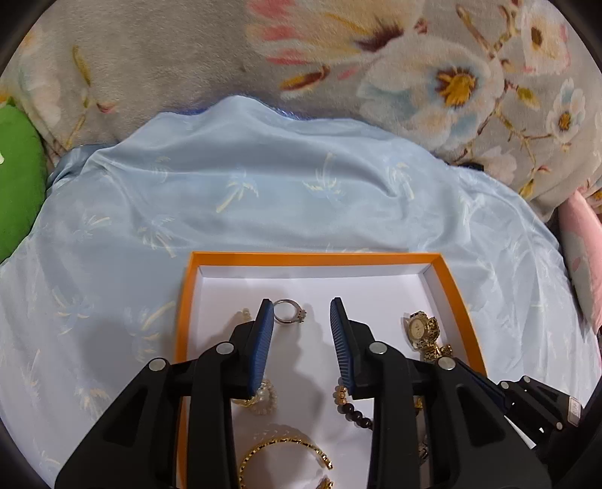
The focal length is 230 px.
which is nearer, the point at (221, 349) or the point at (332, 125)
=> The point at (221, 349).
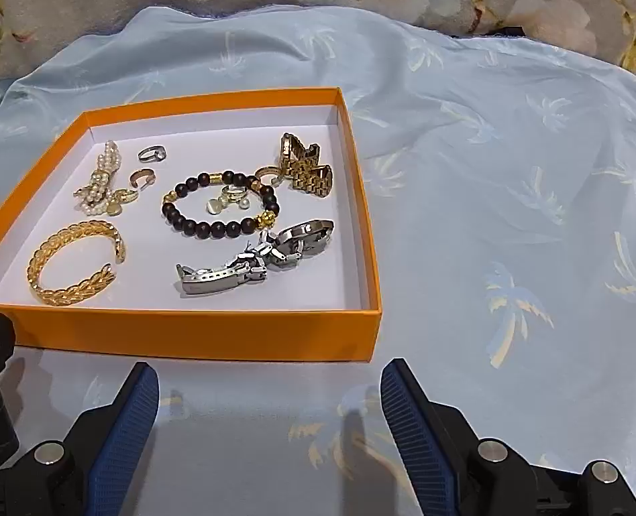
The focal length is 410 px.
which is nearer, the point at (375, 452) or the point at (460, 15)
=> The point at (375, 452).
